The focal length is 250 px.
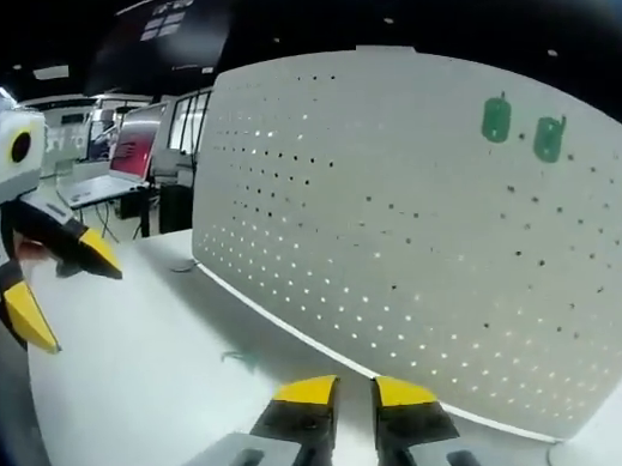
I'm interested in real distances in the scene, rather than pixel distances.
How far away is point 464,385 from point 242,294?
0.341m

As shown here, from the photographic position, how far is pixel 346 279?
0.273 metres

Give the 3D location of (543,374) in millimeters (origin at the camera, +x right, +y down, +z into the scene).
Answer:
(233, 142, 144)

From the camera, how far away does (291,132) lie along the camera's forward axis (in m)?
0.294

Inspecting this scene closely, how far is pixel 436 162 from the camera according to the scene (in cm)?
20.2

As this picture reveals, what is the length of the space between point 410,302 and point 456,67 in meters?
0.242

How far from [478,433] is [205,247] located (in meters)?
0.510

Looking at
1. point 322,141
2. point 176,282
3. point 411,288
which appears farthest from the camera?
point 176,282

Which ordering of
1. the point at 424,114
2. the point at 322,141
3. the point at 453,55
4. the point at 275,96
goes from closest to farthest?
the point at 424,114 < the point at 322,141 < the point at 275,96 < the point at 453,55

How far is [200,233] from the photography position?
448 millimetres

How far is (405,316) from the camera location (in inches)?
9.29

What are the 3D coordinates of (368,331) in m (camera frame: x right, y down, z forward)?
(0.063, 0.111, 0.264)

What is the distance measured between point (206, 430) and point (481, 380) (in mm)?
283

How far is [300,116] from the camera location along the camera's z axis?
284 mm

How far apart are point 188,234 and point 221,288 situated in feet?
0.938

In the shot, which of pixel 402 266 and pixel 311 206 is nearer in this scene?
pixel 402 266

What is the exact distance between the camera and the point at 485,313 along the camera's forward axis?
0.610ft

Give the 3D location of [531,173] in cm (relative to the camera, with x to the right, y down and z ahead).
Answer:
(18.3, -5.8, 15.0)

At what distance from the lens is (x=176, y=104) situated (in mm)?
4758

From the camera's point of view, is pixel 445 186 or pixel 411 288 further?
pixel 411 288

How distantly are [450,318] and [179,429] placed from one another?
11.24 inches

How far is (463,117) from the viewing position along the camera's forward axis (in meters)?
0.181

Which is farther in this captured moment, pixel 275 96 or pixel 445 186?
pixel 275 96
